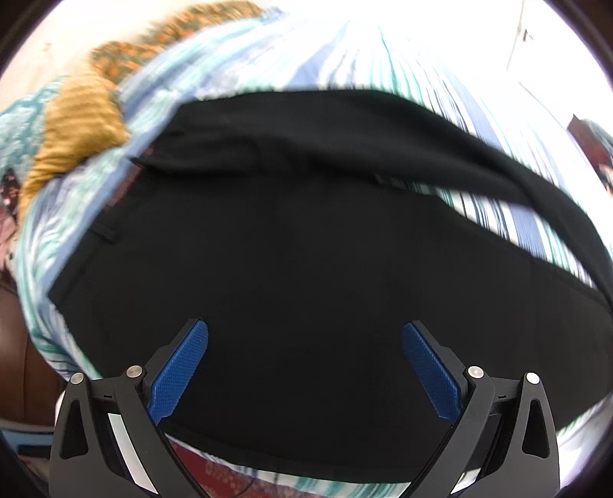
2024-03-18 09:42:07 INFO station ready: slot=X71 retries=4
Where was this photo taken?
On a bed
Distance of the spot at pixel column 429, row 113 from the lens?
0.257 metres from the camera.
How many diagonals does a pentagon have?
A pentagon has five diagonals.
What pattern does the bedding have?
Wavy, multicoloured stripes
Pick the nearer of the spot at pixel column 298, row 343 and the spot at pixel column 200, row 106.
The spot at pixel column 298, row 343, by the look of it.
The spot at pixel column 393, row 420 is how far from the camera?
I'd estimate 0.099 metres.
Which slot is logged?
The logged slot is X71.
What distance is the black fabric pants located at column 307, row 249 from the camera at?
Close to 0.156 metres.
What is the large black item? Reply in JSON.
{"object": "folded black garment"}
